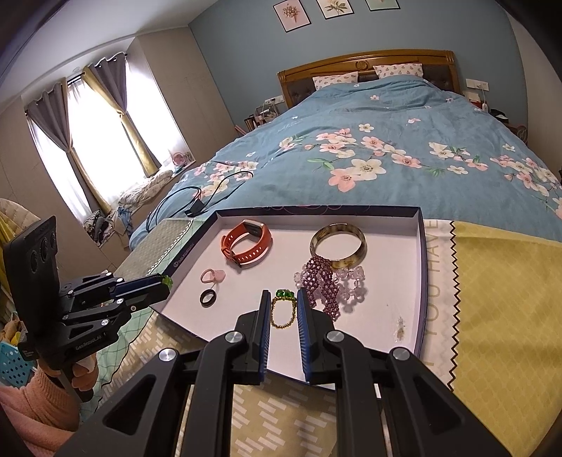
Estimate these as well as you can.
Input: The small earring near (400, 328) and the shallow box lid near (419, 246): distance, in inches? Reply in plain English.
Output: roughly 3.2 inches
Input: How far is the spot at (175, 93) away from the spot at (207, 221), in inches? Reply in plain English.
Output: I get 98.4 inches.
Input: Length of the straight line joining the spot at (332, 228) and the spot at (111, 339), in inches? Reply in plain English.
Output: Approximately 9.9 inches.
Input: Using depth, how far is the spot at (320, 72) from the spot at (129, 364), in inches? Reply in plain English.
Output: They're about 91.3 inches apart.
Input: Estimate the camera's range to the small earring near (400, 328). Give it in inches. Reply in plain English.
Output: Roughly 5.7 inches from the viewpoint.
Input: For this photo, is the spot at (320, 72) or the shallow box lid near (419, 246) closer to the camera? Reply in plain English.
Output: The shallow box lid near (419, 246), it seems.
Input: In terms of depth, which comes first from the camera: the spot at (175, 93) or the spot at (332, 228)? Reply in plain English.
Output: The spot at (332, 228) is closer to the camera.
